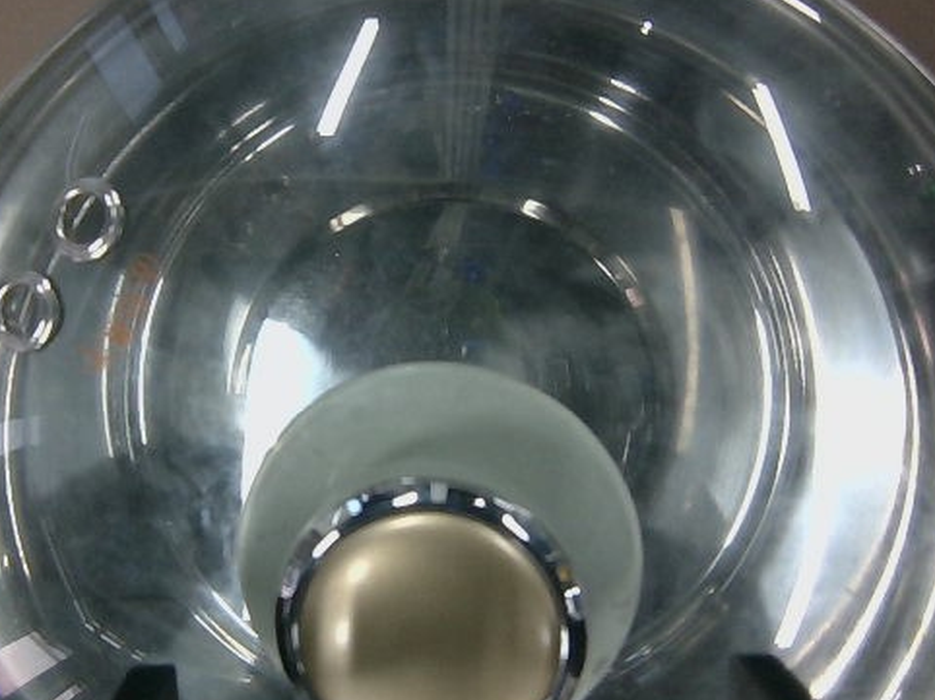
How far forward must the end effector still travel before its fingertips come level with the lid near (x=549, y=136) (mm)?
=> 89 mm from the fingertips.
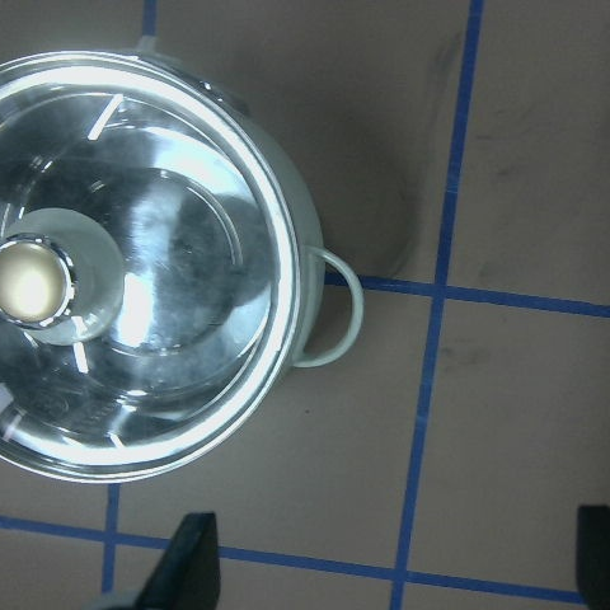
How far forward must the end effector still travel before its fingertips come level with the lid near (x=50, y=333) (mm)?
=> 136 mm from the fingertips.
